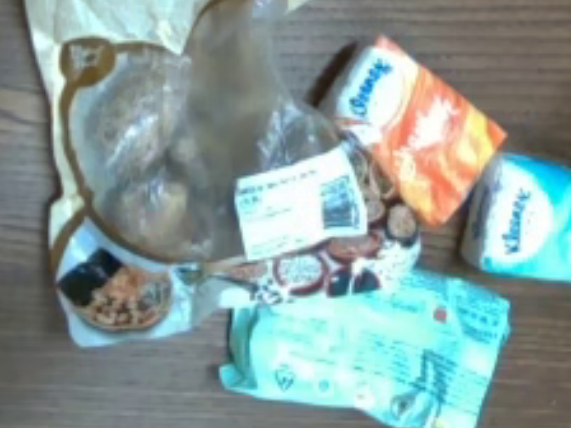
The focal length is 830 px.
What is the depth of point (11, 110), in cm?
33.6
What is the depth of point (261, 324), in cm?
33.9
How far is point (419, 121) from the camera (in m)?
0.350
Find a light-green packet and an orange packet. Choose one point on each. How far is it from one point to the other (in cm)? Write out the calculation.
Light-green packet: pixel (383, 352), depth ~ 34.5 cm
Orange packet: pixel (429, 138), depth ~ 35.1 cm
Offset in the image plane ~ 9.2 cm
Depth offset = 35.1 - 34.5 = 0.6 cm
Straight-line distance = sqrt(offset in the image plane**2 + depth offset**2) = sqrt(9.2**2 + 0.6**2) = 9.2 cm
